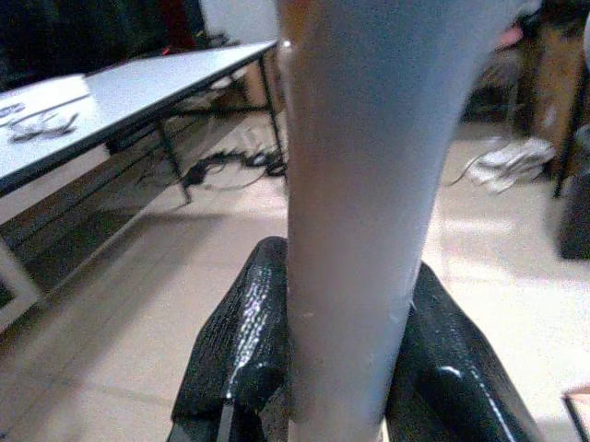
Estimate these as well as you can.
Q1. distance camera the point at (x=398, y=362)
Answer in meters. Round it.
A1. Somewhere near 0.07 m.

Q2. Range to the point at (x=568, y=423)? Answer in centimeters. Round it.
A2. Somewhere near 71 cm.

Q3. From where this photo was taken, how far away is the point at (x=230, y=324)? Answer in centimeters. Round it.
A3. That's 6 cm.

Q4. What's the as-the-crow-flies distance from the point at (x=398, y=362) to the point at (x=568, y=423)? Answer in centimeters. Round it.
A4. roughly 89 cm

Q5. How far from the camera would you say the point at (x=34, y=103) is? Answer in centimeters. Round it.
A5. Roughly 78 cm from the viewpoint.

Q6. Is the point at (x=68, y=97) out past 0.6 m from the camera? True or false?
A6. true

